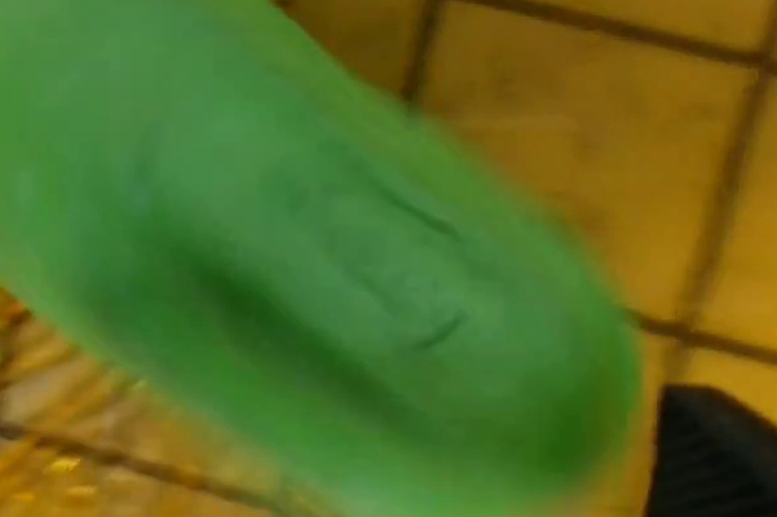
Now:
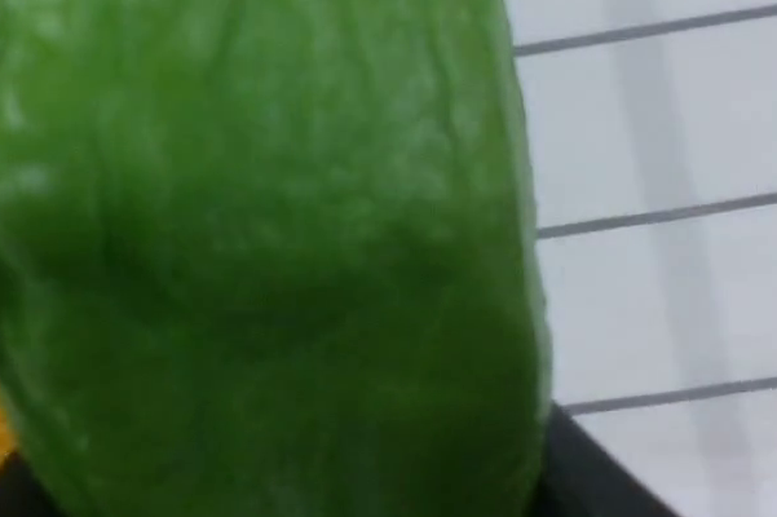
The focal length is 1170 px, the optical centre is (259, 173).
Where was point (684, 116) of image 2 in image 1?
out of view
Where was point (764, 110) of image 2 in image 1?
out of view
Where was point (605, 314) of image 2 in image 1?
out of view
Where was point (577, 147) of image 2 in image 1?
out of view
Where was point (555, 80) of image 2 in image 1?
out of view
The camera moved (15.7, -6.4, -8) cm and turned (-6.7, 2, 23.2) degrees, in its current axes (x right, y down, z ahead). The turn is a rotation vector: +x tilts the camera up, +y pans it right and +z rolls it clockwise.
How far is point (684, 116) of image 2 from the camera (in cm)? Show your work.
Match in image 1: out of view, so can't triangulate
Estimated depth ≈ 25.2 cm
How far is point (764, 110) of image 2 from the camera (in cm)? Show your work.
Match in image 1: out of view, so can't triangulate
Estimated depth ≈ 25.2 cm
